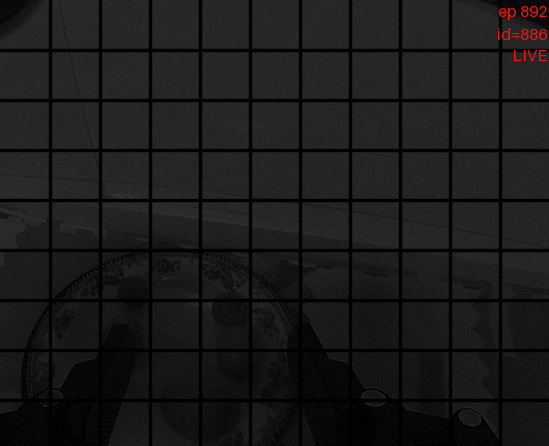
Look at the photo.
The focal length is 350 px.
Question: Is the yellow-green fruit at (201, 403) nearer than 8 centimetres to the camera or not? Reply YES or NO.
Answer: NO

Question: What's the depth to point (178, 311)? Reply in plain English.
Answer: Roughly 27.5 centimetres.

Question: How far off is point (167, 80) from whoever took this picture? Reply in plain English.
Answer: I'd estimate 23.8 centimetres.

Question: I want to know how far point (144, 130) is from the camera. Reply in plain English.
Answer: About 26.9 centimetres.

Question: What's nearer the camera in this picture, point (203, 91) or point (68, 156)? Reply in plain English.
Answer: Going with point (203, 91).

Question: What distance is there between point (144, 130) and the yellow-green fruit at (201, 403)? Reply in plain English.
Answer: roughly 21.5 centimetres

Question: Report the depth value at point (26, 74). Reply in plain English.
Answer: Roughly 23.6 centimetres from the viewpoint.

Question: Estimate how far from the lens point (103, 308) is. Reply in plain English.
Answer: Point (103, 308) sits about 26.7 centimetres away.

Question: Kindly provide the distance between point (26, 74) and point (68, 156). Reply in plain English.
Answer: ~9.5 centimetres

